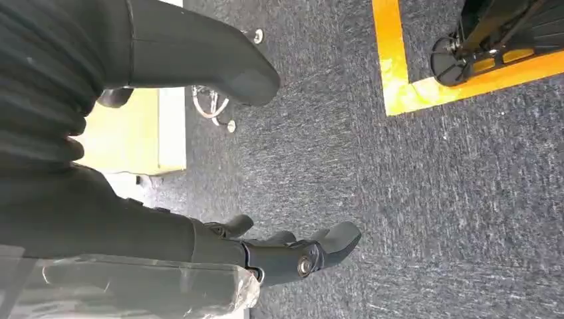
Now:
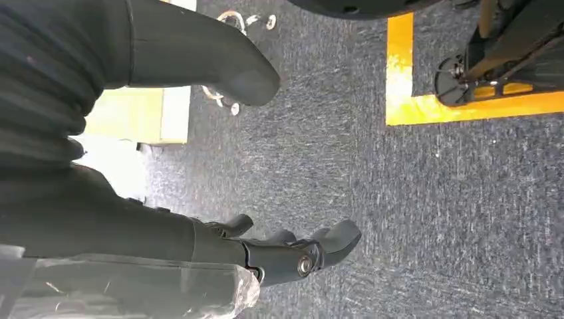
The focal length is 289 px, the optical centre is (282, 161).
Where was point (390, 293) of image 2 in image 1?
[418, 292]
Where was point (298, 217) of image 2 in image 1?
[308, 226]
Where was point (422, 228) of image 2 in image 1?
[441, 217]
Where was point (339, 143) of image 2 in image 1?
[341, 143]
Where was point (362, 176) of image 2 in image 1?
[370, 172]
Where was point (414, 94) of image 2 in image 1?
[411, 81]
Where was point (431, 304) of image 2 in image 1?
[465, 297]
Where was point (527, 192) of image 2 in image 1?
[548, 159]
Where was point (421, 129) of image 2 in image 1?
[424, 114]
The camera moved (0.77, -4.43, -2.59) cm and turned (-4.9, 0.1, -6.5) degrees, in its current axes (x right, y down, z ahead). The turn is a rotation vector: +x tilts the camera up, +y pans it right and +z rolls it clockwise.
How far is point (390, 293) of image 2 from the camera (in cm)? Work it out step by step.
Same point in image 1: (418, 292)
Lens distortion: small
Corrected for the turn = (418, 292) rotated by (4.9, -0.1, 6.5) degrees = (399, 277)
Shift in y = 277 - 293 = -16 px
Pixels from centre = 277 - 161 = 116 px
Depth = (focal length × move down - pixels from centre × move ahead) / shift = (289 × (-4.43) - 116 × (-2.59)) / (-16) = (-1280.27 - (-300.44)) / (-16) = -979.83 / (-16) = 61.2 cm
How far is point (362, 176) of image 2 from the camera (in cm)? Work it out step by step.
Same point in image 1: (370, 172)
Lens distortion: small
Corrected for the turn = (370, 172) rotated by (4.9, -0.1, 6.5) degrees = (369, 157)
Shift in y = 157 - 176 = -19 px
Pixels from centre = 157 - 161 = -4 px
Depth = (focal length × move down - pixels from centre × move ahead) / shift = (289 × (-4.43) - (-4) × (-2.59)) / (-19) = (-1280.27 - 10.36) / (-19) = -1290.63 / (-19) = 67.9 cm
